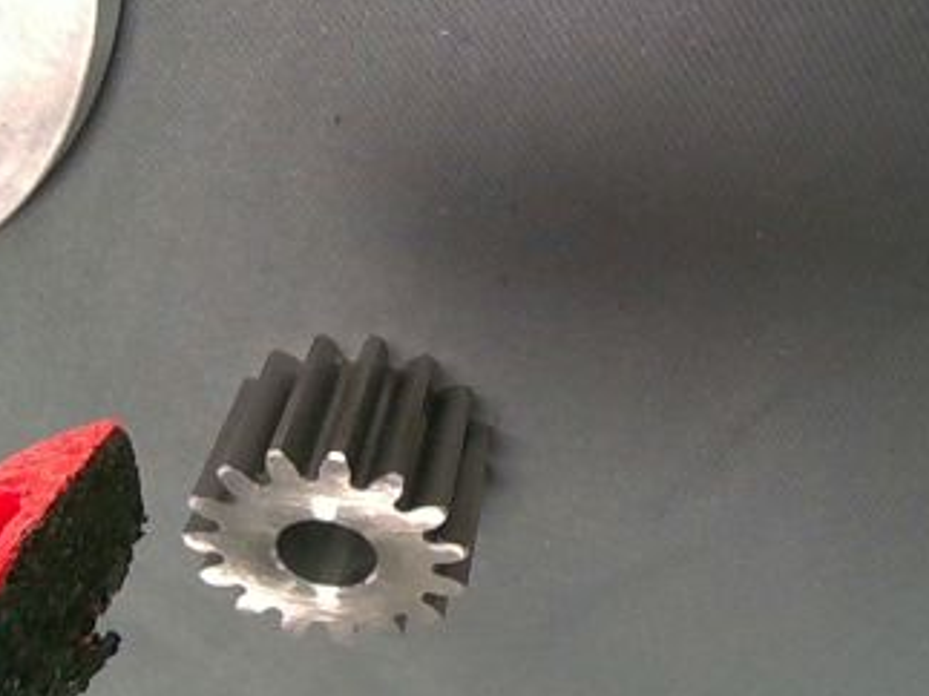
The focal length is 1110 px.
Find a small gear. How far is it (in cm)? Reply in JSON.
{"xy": [337, 490], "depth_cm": 15.3}
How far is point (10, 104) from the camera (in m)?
0.14
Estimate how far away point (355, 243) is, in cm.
16.0
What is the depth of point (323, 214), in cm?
15.8
